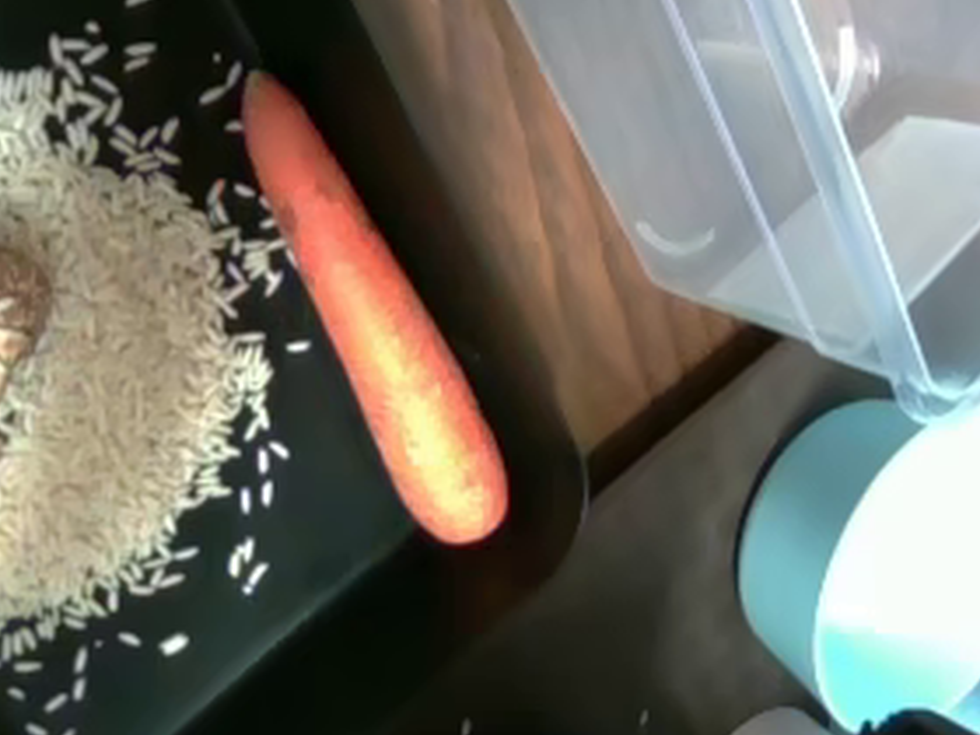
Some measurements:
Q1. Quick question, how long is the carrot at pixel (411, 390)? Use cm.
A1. 13.2 centimetres

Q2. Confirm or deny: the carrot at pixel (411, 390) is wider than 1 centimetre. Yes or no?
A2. yes

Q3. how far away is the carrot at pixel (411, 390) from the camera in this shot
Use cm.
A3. 28.7 centimetres

